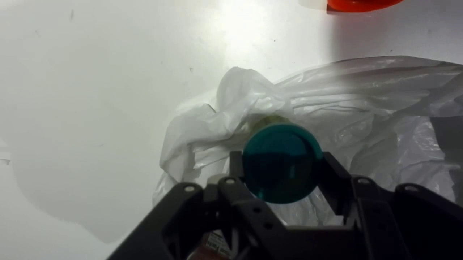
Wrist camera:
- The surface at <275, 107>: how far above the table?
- 1.4 inches
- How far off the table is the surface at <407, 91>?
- 1.5 inches
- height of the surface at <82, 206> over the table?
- 0.0 inches
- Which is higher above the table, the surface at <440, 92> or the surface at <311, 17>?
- the surface at <440, 92>
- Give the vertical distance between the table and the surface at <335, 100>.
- 1.5 inches
